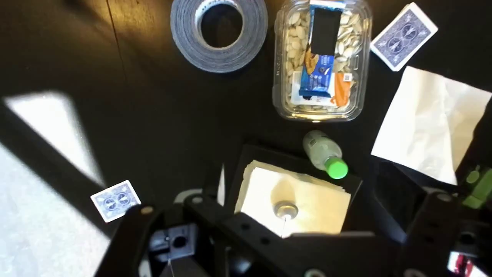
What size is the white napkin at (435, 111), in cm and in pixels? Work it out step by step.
True size ≈ 16.6 cm
Opposite edges: (413, 169), (448, 78)
Apparent size = √((448 - 413)² + (169 - 78)²) = 97 px
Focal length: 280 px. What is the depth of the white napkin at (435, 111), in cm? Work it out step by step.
Depth = focal length × true size / apparent size = 280 × 16.6 / 97 = 47.9 cm
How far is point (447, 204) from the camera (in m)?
0.11
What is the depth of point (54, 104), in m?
0.54
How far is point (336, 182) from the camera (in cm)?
49.8
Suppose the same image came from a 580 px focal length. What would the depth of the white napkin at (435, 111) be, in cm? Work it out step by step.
Depth = focal length × true size / apparent size = 580 × 16.6 / 97 = 99.3 cm
